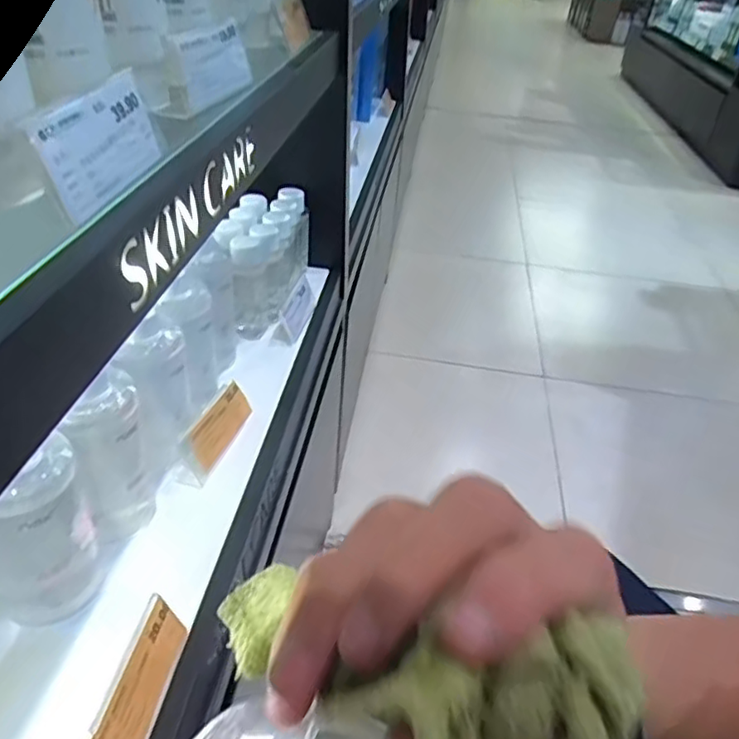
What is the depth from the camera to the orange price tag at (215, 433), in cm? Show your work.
Edges: (243, 392), (187, 468)
Actual span parallel to the image plane: about 7.8 cm
Span in pixels = sqrt((243 - 187)^2 + (468 - 392)^2) = 94 px
Focal length: about 650 px
Depth = focal length * actual span / span in pixels = 650 * 7.8 / 94 = 53.9 cm
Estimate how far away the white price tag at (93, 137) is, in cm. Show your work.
Edges: (47, 174), (150, 119)
Actual span parallel to the image plane: about 4.9 cm
Span in pixels = sqrt((150 - 47)^2 + (174 - 119)^2) = 117 px
Depth = focal length * actual span / span in pixels = 650 * 4.9 / 117 = 27.2 cm
